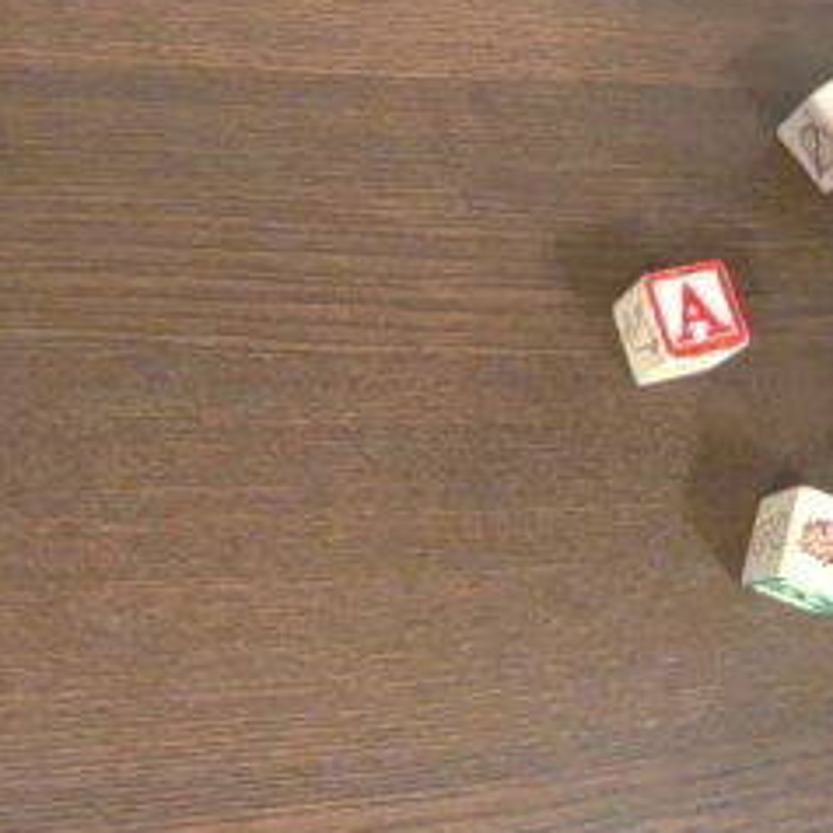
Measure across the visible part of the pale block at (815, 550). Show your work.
True size ≈ 3.6 cm
Edges: (799, 607), (831, 496)
Apparent size = √((831 - 799)² + (607 - 496)²) = 116 px
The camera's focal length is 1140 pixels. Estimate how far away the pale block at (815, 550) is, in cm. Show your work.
Depth = focal length · true size / apparent size = 1140 · 3.6 / 116 = 35.4 cm
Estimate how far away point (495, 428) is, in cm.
38.0
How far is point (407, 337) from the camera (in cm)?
38.5
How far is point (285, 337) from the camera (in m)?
0.378
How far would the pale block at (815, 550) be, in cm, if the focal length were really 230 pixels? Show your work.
Depth = focal length · true size / apparent size = 230 · 3.6 / 116 = 7.1 cm
